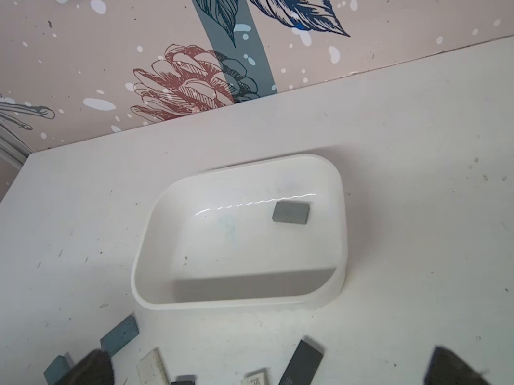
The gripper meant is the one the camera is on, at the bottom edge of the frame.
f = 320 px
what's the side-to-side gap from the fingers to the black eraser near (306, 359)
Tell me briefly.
Roughly 3.7 cm right.
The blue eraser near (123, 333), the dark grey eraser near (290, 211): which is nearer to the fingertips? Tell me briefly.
The dark grey eraser is the closer one.
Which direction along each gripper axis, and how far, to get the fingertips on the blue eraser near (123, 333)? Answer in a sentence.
The gripper should go 17.9 cm left, 24.6 cm down and 21.4 cm forward.
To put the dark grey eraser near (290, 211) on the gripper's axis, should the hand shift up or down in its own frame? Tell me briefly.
Shift down.
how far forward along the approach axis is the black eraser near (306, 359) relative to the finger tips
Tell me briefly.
I'd say 14.9 cm.
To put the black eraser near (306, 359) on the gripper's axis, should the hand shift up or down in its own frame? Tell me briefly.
Move the gripper down.
